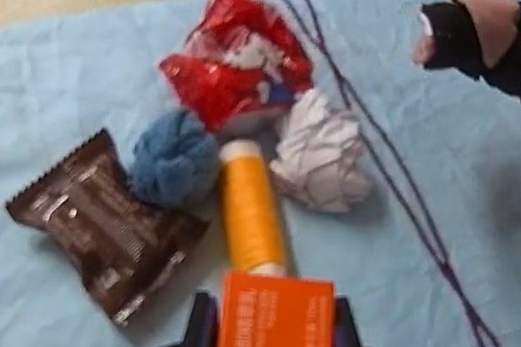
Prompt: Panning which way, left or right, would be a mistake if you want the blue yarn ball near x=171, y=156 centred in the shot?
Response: right

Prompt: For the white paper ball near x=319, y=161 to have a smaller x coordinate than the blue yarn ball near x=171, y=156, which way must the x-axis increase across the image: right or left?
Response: left

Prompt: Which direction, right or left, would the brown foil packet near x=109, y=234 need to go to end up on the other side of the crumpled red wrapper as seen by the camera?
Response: right

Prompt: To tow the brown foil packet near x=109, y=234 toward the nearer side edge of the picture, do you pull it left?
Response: yes

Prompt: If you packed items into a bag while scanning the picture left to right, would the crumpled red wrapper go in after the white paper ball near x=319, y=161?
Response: no

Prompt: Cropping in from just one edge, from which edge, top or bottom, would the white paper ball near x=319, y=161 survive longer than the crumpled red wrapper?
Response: top

